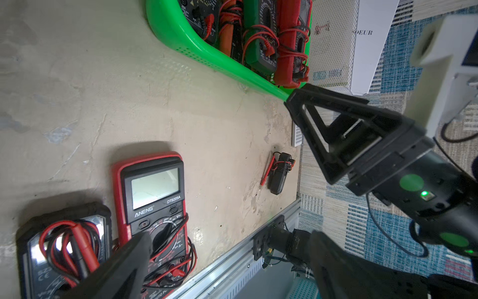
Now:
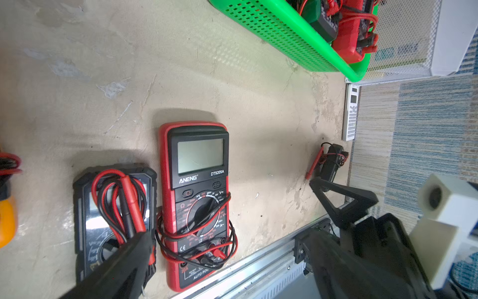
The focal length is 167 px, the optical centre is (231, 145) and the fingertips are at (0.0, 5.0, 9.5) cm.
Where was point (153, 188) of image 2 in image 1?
[108, 226]
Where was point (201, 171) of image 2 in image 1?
[157, 202]
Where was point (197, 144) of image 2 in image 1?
[151, 178]
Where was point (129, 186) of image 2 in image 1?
[81, 233]
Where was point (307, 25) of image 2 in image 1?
[247, 70]
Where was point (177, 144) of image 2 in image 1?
[130, 182]
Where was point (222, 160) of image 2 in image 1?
[178, 187]
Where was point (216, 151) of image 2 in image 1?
[171, 180]
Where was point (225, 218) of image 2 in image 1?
[183, 238]
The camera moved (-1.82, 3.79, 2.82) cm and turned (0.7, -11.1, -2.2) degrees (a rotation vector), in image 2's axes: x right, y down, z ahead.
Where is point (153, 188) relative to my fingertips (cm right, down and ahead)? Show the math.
Match in image 1: (108, 226)
Lens distortion: small, but non-square pixels can throw off triangulation
Estimated depth ≈ 17.1 cm
Right of the camera ≈ -7.9 cm
Down from the camera ≈ 4.2 cm
Offset = (right, down, depth) − fingertips = (-7.9, 4.2, 17.1) − (0.0, 5.0, 9.5) = (-7.9, -0.8, 7.6) cm
If I closed now, would that point be between the fingertips? no
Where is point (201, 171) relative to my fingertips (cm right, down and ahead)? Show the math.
Match in image 1: (157, 202)
Lens distortion: small, but non-square pixels can throw off triangulation
Estimated depth ≈ 19.7 cm
Right of the camera ≈ -3.5 cm
Down from the camera ≈ 2.9 cm
Offset = (right, down, depth) − fingertips = (-3.5, 2.9, 19.7) − (0.0, 5.0, 9.5) = (-3.5, -2.1, 10.2) cm
If I closed now, would that point be between the fingertips? no
